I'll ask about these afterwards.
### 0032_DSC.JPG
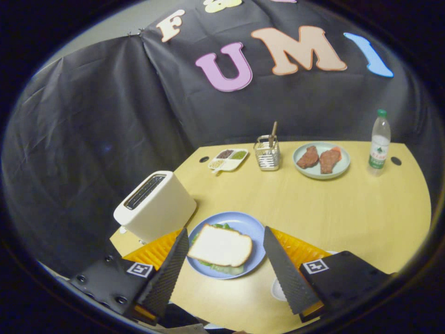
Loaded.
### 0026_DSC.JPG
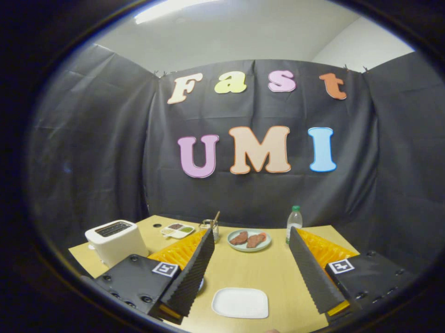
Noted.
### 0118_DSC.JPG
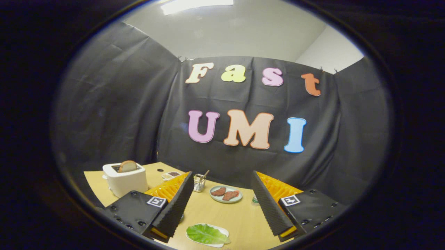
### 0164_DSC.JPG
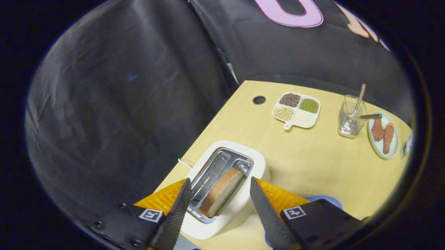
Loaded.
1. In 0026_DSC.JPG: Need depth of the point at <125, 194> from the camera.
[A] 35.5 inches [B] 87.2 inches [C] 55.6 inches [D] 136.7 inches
A
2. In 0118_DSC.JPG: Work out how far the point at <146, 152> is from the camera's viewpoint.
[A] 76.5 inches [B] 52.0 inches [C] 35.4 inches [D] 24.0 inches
C
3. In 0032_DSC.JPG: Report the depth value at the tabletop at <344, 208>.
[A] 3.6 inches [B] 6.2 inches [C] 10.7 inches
C
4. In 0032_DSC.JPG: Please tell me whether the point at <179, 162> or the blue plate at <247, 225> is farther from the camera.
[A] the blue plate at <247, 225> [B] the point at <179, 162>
B
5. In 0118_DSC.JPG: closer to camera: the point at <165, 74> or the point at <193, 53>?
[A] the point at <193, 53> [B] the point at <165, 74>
B
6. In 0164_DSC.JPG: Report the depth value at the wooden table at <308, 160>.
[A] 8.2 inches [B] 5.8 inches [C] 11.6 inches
C
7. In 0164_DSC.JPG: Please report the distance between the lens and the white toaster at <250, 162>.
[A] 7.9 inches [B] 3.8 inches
A
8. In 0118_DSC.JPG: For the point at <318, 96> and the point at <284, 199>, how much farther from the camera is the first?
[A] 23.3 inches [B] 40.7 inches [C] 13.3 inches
A
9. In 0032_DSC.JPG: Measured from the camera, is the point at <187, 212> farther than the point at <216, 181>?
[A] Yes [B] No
B
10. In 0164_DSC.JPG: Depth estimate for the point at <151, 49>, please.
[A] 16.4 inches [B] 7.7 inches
A
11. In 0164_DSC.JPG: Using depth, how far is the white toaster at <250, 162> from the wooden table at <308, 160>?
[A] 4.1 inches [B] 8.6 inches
B
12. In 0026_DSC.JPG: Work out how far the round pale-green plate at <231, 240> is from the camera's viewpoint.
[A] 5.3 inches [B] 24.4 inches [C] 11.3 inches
B
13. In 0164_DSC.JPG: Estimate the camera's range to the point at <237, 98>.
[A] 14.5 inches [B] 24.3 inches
B
